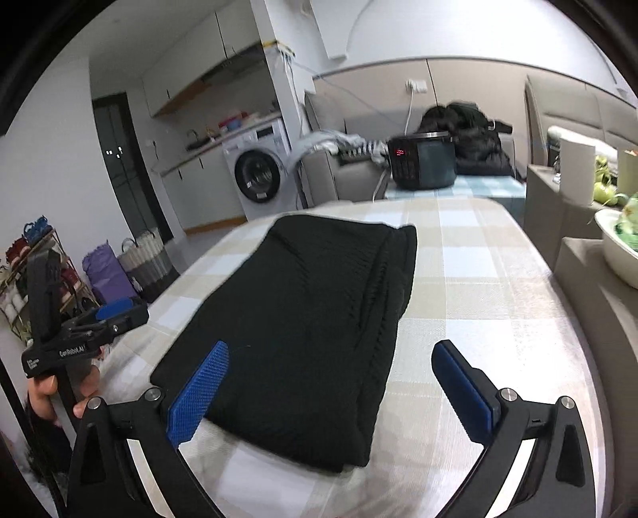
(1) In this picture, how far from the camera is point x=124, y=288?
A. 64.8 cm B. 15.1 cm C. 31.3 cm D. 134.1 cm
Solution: D
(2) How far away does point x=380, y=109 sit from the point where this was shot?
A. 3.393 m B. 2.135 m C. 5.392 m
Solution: B
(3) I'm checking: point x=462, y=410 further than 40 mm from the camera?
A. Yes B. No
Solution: A
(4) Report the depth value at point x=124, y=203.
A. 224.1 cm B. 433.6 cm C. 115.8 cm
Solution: A
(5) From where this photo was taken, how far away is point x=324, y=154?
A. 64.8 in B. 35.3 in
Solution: A
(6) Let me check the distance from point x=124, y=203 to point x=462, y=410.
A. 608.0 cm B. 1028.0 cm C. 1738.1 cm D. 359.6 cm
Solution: D
